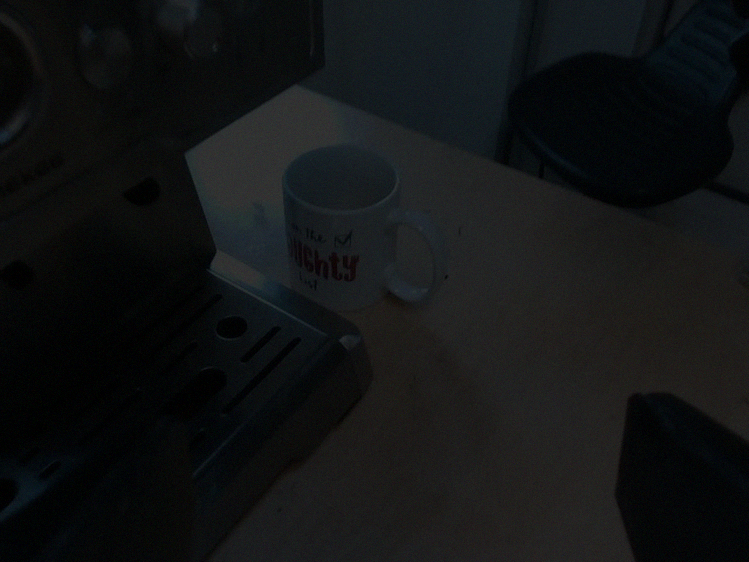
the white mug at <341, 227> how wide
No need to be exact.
10 cm.
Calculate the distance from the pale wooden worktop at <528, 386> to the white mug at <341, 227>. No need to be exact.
16 cm.
